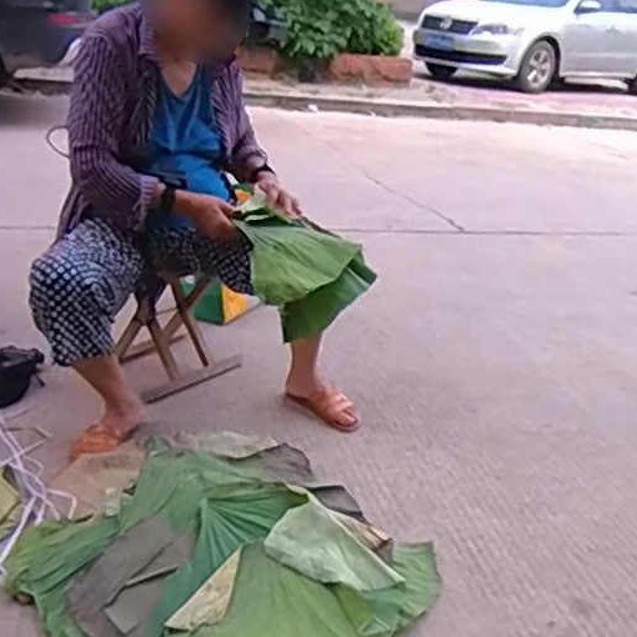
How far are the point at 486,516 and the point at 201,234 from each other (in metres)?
0.891

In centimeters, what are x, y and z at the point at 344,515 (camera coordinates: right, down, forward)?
(4.7, 36.0, 134.3)

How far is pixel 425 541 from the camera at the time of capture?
145.0 centimetres

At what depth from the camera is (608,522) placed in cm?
157.2

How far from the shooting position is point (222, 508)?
1.286 metres

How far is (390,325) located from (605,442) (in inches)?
31.17

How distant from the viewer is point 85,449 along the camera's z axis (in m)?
1.623

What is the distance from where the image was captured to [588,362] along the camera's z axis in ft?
7.720

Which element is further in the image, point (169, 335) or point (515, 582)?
point (169, 335)

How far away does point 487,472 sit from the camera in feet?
5.601

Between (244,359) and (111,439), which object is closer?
(111,439)

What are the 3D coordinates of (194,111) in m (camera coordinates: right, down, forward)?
(-0.280, -0.465, 1.750)

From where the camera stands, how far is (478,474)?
66.90 inches

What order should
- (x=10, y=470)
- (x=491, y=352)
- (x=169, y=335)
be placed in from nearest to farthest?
(x=10, y=470) < (x=169, y=335) < (x=491, y=352)

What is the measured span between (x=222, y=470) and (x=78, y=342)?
1.245 ft

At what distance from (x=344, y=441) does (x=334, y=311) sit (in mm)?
361

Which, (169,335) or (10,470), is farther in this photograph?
(169,335)

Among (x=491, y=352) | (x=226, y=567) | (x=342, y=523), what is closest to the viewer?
(x=226, y=567)

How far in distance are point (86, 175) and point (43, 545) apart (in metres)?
0.767

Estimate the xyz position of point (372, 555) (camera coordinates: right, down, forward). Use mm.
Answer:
(97, 422, 1301)

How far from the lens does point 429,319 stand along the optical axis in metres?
2.510

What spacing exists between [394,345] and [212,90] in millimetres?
925

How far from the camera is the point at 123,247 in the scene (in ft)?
5.477
